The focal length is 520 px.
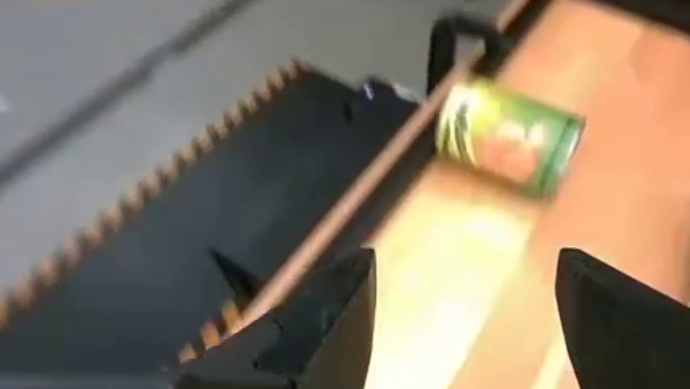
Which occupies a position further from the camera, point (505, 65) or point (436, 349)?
point (505, 65)

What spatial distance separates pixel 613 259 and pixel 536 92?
0.592 feet

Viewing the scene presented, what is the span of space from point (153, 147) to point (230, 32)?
1.856 feet

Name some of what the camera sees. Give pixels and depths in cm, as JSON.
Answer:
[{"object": "green can", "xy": [509, 137], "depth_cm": 37.2}]

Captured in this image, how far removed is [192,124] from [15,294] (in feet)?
2.138

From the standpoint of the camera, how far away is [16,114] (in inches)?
70.03

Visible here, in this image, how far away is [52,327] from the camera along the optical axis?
1088mm

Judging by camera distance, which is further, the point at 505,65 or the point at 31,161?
the point at 31,161

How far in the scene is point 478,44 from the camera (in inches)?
19.27

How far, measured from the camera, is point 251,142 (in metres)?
1.298

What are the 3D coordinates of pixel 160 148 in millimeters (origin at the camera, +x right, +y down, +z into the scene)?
(-550, -140, 1657)

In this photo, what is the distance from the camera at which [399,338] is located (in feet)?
1.158

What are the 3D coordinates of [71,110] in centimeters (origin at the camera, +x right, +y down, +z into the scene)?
(-86.3, -27.2, 178.0)

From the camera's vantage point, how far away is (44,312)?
1.114 m

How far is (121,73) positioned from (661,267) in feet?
6.128

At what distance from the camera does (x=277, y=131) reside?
4.274ft

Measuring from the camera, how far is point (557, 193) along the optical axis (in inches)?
15.99

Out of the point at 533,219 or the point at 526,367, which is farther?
the point at 533,219
